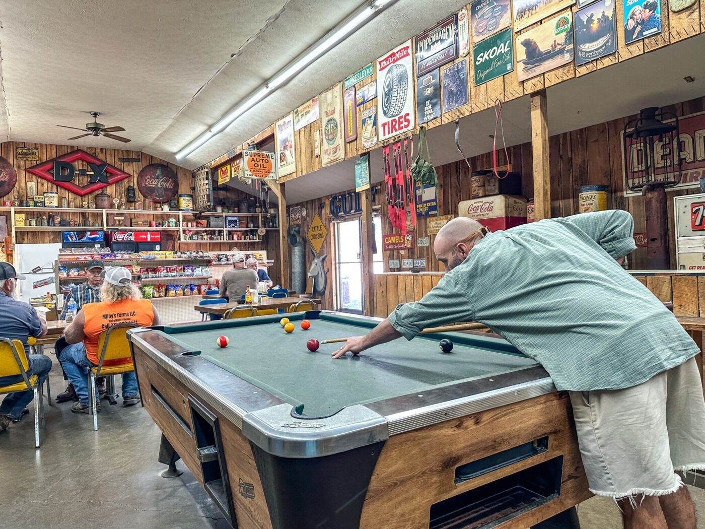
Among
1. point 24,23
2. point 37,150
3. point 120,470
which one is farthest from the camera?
point 37,150

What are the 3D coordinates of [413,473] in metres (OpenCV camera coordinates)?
(0.15, 0.51, 1.16)

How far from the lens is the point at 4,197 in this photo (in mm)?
9727

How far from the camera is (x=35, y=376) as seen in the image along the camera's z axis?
12.3 ft

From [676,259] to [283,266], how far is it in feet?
18.0

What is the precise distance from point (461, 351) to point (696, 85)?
3.60 m

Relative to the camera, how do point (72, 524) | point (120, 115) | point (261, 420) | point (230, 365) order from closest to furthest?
point (261, 420), point (230, 365), point (72, 524), point (120, 115)

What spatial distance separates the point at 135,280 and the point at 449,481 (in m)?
9.57

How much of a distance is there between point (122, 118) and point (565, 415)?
30.1 feet

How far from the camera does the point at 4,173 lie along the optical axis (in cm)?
967

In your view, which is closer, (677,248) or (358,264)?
(677,248)

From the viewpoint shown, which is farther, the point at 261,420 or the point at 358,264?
the point at 358,264

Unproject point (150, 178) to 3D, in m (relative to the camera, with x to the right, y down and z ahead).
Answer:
(-4.73, -2.01, 11.21)

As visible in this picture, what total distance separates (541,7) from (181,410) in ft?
13.1

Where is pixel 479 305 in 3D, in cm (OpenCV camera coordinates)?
(44, 14, 165)

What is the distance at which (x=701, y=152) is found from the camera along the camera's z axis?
13.6ft

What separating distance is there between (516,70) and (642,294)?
10.3ft

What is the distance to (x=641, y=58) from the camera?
362cm

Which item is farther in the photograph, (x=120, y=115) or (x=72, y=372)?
(x=120, y=115)

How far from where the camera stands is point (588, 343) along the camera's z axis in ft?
4.78

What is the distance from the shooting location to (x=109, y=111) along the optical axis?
323 inches

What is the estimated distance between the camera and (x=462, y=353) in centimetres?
204

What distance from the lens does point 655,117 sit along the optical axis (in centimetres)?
436
